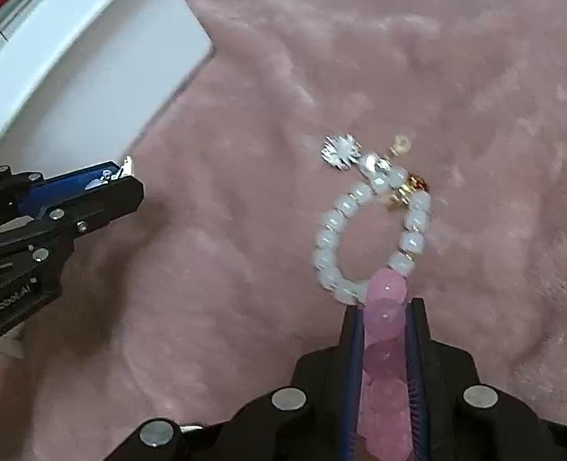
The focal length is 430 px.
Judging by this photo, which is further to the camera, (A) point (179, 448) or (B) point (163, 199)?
(B) point (163, 199)

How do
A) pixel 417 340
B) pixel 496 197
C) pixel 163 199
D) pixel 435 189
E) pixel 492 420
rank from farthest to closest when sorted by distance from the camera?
pixel 163 199 → pixel 435 189 → pixel 496 197 → pixel 417 340 → pixel 492 420

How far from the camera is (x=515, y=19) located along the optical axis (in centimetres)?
19.0

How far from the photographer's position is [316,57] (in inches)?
10.11

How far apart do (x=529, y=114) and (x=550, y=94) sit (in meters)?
0.015

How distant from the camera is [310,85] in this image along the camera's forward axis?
0.822 ft

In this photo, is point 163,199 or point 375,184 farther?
point 163,199

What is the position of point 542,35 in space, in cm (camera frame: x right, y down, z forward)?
(13.1, -10.3, 17.5)

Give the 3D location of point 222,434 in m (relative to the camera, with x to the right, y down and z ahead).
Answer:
(-0.013, 0.038, 0.075)

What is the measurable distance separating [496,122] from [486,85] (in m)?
0.026

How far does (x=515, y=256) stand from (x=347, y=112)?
127 mm

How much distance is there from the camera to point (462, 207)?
0.176m

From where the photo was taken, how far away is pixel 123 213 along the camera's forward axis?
20.0cm

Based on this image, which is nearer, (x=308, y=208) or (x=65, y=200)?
(x=65, y=200)

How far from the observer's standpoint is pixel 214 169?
255 millimetres

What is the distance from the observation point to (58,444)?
221 millimetres

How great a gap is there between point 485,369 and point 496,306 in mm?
26

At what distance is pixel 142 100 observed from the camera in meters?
0.289

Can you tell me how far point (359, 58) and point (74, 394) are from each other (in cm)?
27.2

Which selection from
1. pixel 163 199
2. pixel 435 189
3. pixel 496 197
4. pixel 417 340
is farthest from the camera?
pixel 163 199

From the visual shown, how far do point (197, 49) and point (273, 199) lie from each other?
0.152 m

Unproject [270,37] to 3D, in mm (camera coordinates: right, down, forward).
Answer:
(-14, -136, 284)

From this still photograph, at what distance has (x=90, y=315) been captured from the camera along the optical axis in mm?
247
